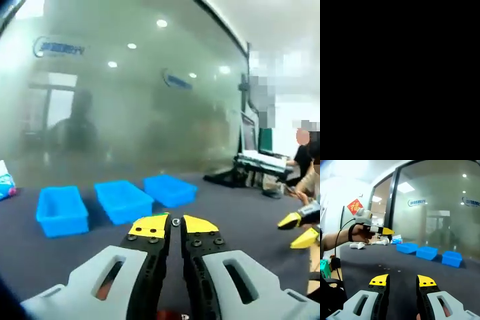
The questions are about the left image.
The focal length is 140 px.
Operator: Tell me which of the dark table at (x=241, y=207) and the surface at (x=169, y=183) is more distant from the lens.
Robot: The surface at (x=169, y=183)
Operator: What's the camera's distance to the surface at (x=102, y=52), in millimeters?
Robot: 413 millimeters
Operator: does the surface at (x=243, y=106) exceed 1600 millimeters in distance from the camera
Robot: No
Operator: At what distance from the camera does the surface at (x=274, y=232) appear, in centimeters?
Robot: 25 centimeters
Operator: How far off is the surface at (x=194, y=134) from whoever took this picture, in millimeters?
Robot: 832 millimeters
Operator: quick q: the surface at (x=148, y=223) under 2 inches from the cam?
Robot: No
